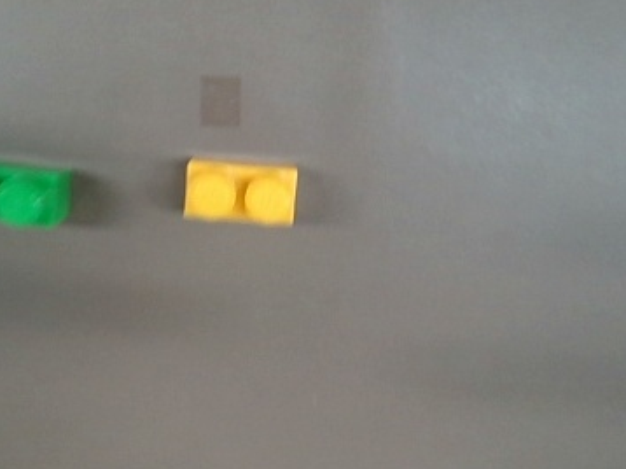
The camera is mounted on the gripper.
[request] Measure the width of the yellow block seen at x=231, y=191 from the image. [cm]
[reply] 3.2
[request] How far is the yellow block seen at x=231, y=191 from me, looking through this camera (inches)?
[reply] 14.6
